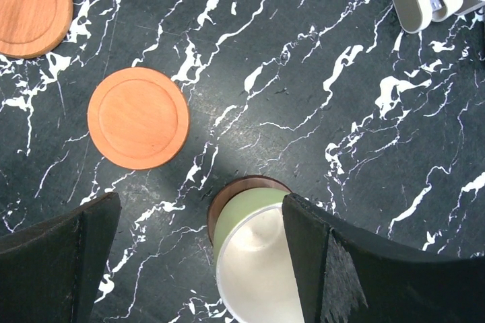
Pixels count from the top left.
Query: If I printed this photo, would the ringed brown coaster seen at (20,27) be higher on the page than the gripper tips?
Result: Yes.
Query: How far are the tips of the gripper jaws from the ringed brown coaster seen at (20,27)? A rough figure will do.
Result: Close to 9 inches.
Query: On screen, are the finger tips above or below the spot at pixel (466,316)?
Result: In the picture, the finger tips are above the spot at pixel (466,316).
